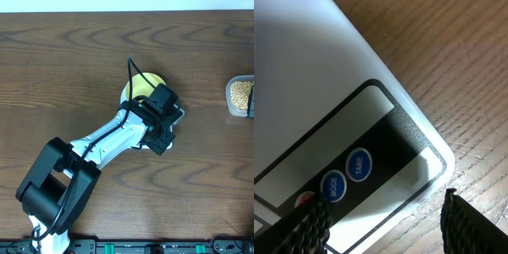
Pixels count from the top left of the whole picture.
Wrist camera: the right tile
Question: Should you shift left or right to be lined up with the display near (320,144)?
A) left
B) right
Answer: A

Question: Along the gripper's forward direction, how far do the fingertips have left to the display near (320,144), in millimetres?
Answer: 7 millimetres

